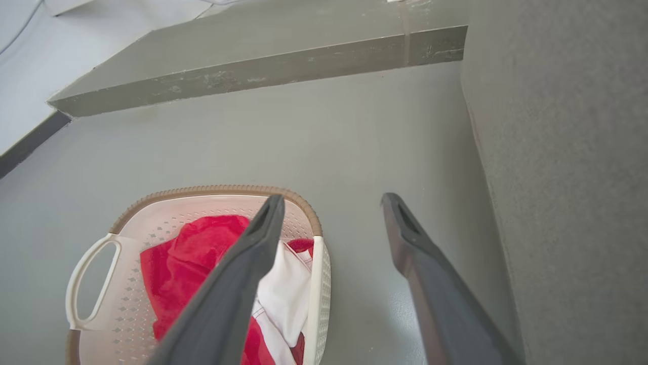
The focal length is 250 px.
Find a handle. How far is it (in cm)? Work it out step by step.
Pixel: (77, 323)
Opposite edges: (70, 328), (108, 234)
Apparent span = √((108 − 70)² + (328 − 234)²) = 101 px
Physical span ≈ 10.9 cm
Depth = focal length × physical span ÷ apparent span = 250 × 10.9 ÷ 101 = 27.0 cm
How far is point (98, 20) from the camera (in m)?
0.64
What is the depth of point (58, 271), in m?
0.46
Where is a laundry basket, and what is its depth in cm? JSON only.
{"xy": [111, 338], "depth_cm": 28.8}
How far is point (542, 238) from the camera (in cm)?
16.7
